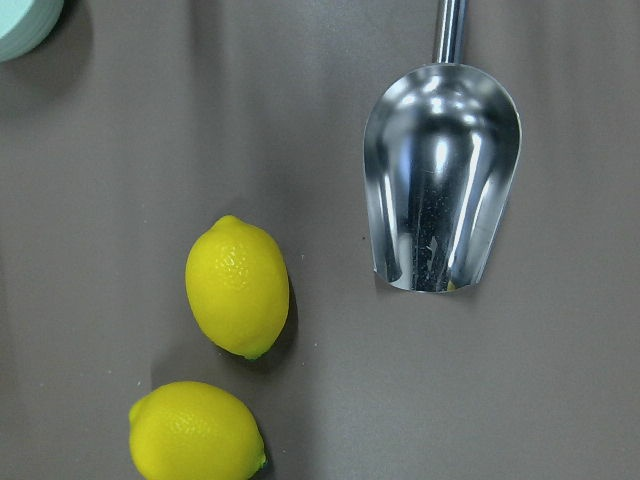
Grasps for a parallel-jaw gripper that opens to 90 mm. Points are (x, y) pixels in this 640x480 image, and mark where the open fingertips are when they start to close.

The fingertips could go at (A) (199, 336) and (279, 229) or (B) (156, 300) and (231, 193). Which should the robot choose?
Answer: A

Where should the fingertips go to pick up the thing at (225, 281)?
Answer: [[196, 328], [283, 237]]

